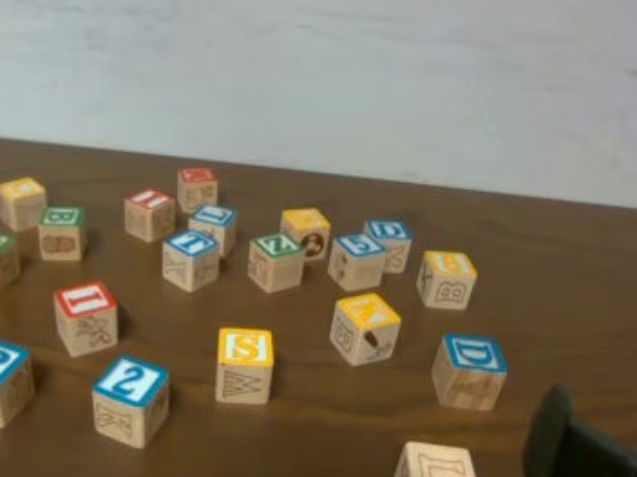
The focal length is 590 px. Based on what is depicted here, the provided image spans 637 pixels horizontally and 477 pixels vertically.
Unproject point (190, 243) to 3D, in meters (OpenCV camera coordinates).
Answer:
(-0.089, 0.003, 0.402)

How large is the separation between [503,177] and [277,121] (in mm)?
237

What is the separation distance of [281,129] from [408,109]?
125mm

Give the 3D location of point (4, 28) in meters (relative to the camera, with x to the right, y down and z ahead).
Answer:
(-0.310, -0.210, 0.547)

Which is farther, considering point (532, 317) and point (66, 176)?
point (66, 176)

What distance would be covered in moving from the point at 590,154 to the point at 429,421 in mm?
394

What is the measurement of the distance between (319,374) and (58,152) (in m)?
0.394

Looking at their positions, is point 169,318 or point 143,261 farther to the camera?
point 143,261

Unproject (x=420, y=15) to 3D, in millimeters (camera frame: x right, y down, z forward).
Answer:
(89, -201, 556)

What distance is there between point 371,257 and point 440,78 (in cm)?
23.7

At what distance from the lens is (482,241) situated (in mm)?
539

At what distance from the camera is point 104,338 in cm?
33.7

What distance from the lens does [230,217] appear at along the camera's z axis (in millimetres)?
445

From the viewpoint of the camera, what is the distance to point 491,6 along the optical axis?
55.4 cm

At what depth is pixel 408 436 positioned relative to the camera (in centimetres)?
32.5

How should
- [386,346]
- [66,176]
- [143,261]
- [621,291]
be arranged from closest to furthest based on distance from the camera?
[386,346]
[143,261]
[621,291]
[66,176]

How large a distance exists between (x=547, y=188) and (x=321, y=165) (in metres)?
0.230

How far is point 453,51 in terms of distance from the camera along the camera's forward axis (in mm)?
572

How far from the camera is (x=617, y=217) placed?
62.1 cm

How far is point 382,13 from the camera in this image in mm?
554

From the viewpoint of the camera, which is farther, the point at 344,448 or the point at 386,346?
the point at 386,346

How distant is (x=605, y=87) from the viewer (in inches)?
23.30

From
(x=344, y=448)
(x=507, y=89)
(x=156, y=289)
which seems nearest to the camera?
(x=344, y=448)
